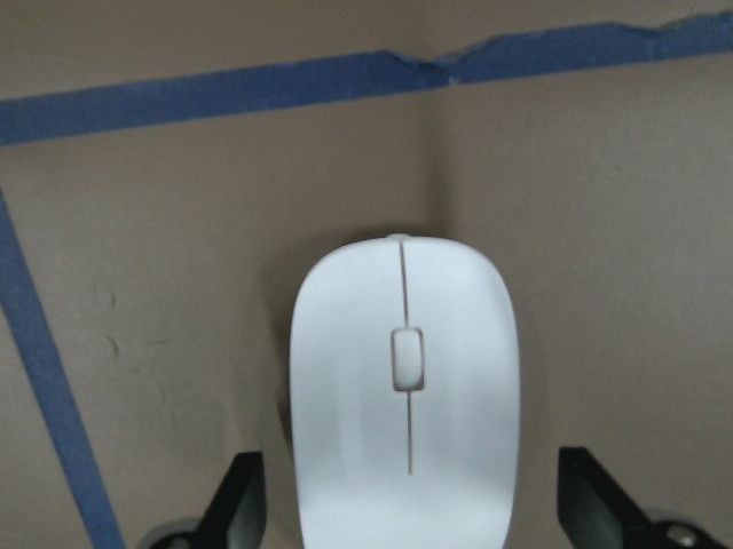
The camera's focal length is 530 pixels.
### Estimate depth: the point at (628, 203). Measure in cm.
14.2 centimeters or so.

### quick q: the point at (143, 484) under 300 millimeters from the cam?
yes

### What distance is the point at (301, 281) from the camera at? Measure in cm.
I'd say 14.4 centimeters.

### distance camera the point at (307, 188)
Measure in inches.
Around 5.3 inches.

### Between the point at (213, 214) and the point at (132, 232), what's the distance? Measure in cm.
I get 2.1 centimeters.

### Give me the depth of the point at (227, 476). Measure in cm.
It's roughly 13.3 centimeters from the lens.

